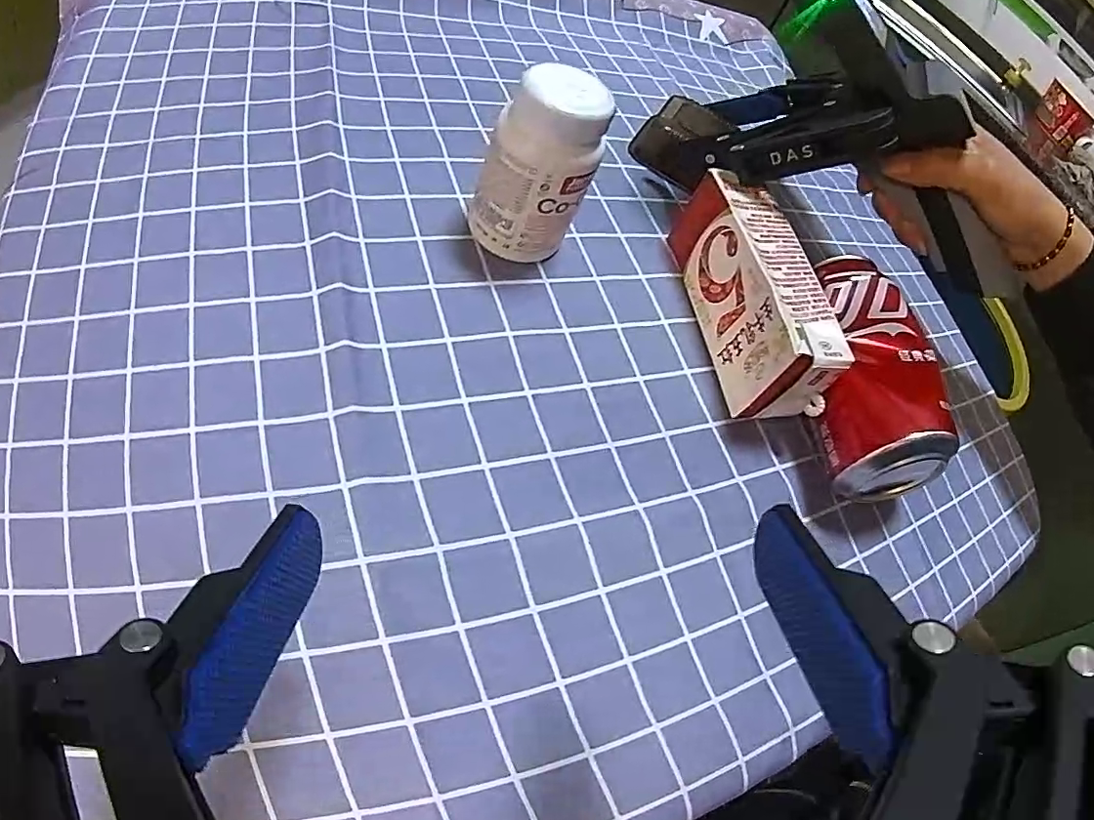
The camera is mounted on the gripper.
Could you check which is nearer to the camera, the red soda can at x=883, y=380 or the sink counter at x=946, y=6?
The red soda can.
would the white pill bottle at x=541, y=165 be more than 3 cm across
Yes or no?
Yes.
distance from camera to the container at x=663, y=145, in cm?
33 cm.
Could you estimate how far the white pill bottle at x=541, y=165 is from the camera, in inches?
9 in.
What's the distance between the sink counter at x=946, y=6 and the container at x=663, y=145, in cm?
118 cm.
